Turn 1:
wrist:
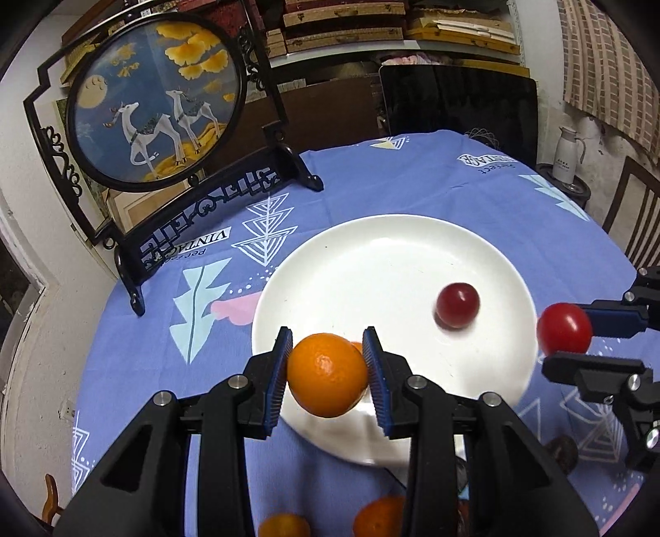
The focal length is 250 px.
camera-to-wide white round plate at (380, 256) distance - 28 centimeters
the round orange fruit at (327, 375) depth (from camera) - 9 centimeters
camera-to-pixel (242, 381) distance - 8 centimeters
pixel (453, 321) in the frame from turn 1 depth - 19 centimeters
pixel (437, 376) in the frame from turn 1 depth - 18 centimeters
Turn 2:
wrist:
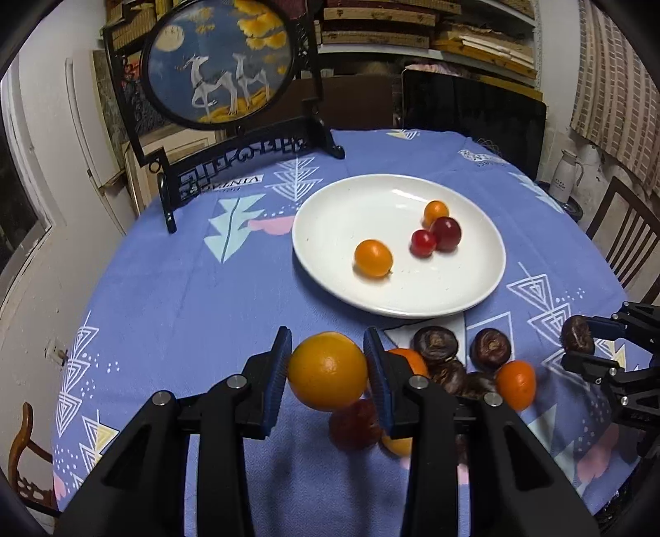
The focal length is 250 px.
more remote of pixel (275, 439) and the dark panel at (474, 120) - The dark panel at (474, 120)
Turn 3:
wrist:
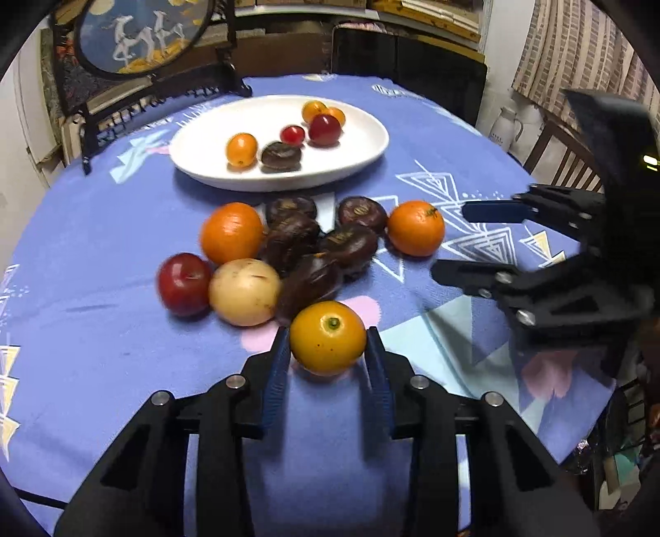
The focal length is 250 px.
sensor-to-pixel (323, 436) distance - 11 centimeters
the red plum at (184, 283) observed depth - 13 centimeters
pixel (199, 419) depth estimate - 6 centimeters
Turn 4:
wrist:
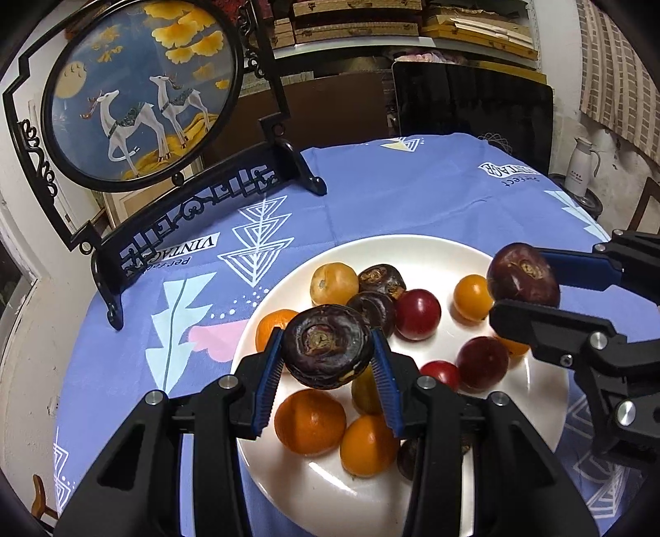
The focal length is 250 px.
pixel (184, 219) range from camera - 34 centimeters
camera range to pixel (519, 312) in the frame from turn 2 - 22 centimeters
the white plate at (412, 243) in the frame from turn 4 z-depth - 23 centimeters
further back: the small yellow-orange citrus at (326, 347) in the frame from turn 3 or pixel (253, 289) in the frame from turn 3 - Pixel (253, 289) in the frame from turn 3
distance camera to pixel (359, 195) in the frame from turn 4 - 36 centimeters
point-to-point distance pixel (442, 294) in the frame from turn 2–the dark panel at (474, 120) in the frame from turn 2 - 124 centimeters
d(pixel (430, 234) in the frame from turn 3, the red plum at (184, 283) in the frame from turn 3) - 16 centimeters
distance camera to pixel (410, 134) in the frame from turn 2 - 61 centimeters
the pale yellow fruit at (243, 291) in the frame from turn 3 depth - 13 centimeters
